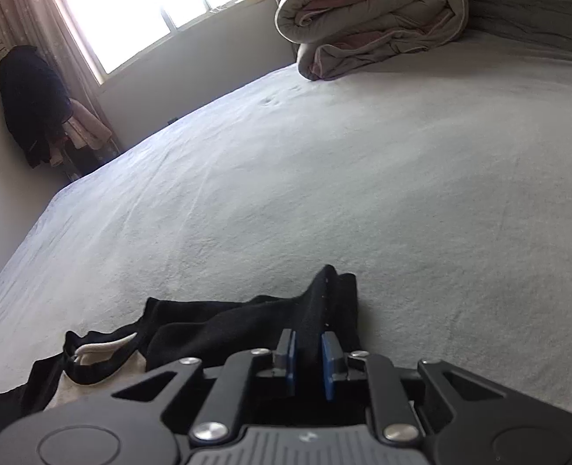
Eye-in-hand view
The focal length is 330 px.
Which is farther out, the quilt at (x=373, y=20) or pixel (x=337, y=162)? quilt at (x=373, y=20)
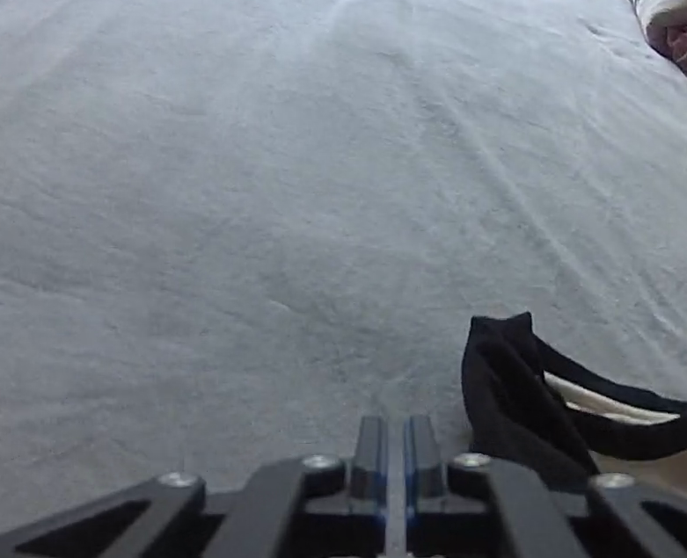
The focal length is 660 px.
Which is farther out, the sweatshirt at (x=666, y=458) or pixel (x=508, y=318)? pixel (x=508, y=318)
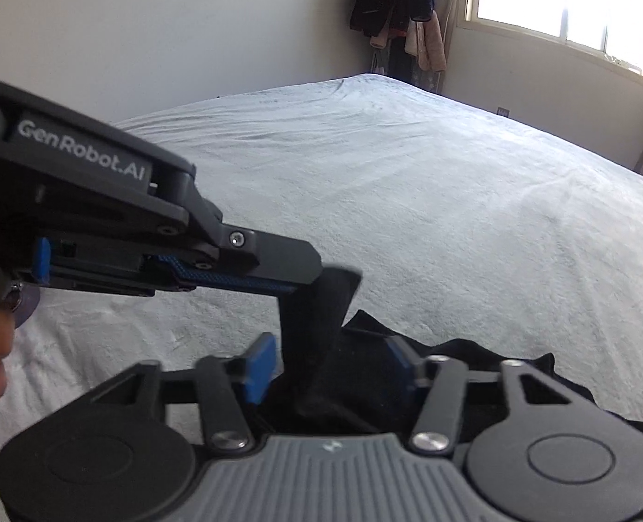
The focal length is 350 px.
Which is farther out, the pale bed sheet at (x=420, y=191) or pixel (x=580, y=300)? pale bed sheet at (x=420, y=191)
